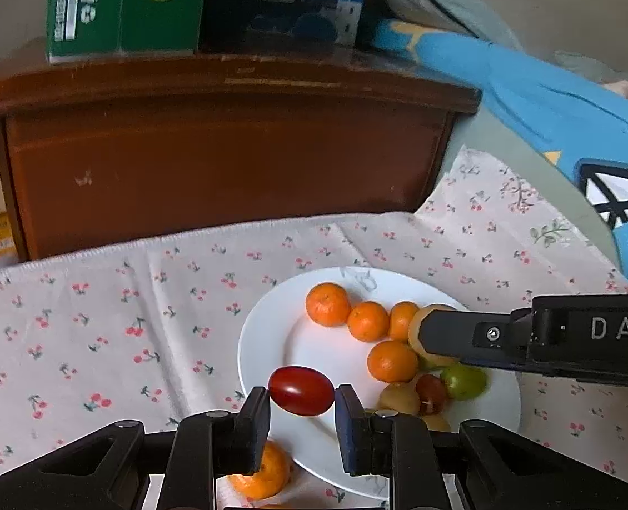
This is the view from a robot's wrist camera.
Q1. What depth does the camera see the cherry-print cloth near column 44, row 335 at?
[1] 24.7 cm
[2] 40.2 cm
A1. 1

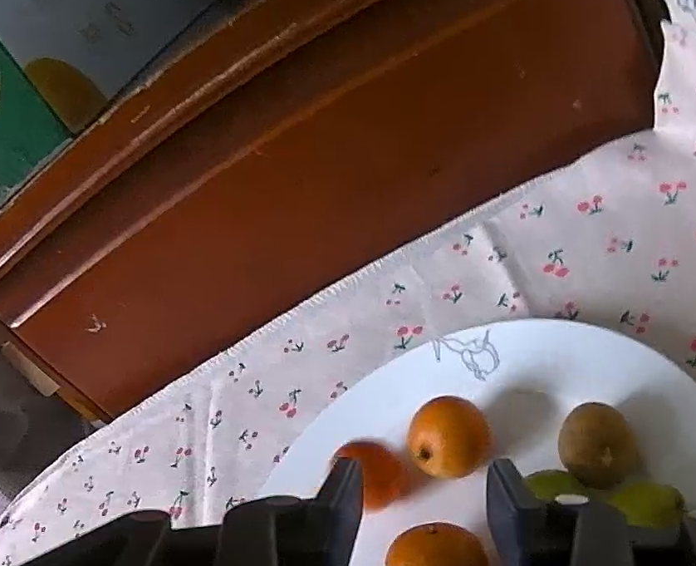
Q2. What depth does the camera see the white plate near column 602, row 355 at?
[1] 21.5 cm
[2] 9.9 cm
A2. 1

